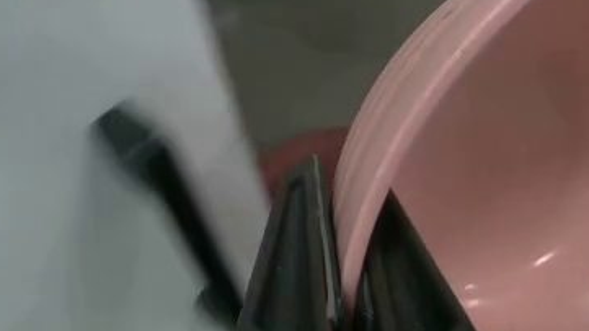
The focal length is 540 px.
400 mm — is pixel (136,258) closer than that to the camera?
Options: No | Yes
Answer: Yes
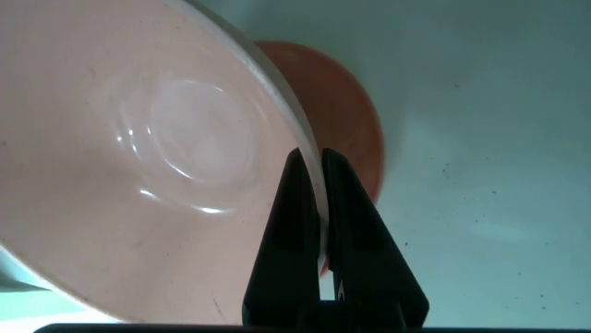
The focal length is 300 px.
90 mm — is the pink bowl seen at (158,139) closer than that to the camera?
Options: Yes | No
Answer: No
